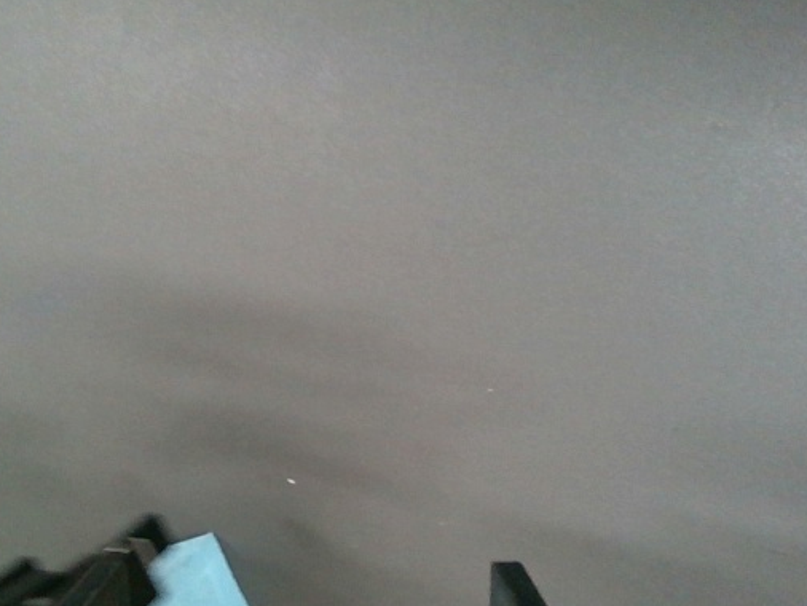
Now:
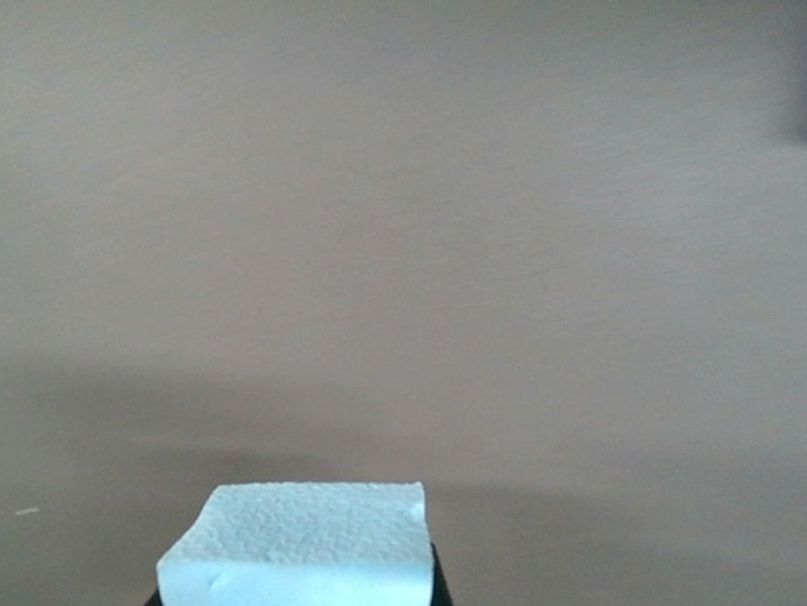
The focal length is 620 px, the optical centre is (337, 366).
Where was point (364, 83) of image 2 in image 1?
[672, 128]
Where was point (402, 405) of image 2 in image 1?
[662, 429]
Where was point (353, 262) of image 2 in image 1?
[634, 296]
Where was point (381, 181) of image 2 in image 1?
[675, 222]
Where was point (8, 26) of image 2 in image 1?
[329, 57]
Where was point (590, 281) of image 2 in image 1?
out of view
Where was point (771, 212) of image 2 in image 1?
out of view
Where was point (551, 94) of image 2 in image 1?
out of view
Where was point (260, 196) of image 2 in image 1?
[552, 229]
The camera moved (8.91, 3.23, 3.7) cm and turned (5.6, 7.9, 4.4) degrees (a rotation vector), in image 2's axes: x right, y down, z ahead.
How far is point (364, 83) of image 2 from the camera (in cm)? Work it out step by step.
Match in image 1: (672, 128)
Lens distortion: small
Corrected for the turn = (672, 128) rotated by (-5.6, -7.9, -4.4) degrees = (545, 187)
Parallax in x = 545 - 364 = 181 px
Pixels from centre = 545 - 337 = 208 px
Depth = (focal length × move right - pixels from centre × move ahead) / parallax = (620 × 8.91 - 208 × 3.7) / 181 = (5524.2 - 769.6) / 181 = 4754.6 / 181 = 26.3 cm
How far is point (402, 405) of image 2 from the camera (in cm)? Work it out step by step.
Match in image 1: (662, 429)
Lens distortion: small
Corrected for the turn = (662, 429) rotated by (-5.6, -7.9, -4.4) degrees = (569, 464)
Parallax in x = 569 - 402 = 167 px
Pixels from centre = 569 - 337 = 232 px
Depth = (focal length × move right - pixels from centre × move ahead) / parallax = (620 × 8.91 - 232 × 3.7) / 167 = (5524.2 - 858.4) / 167 = 4665.8 / 167 = 27.9 cm
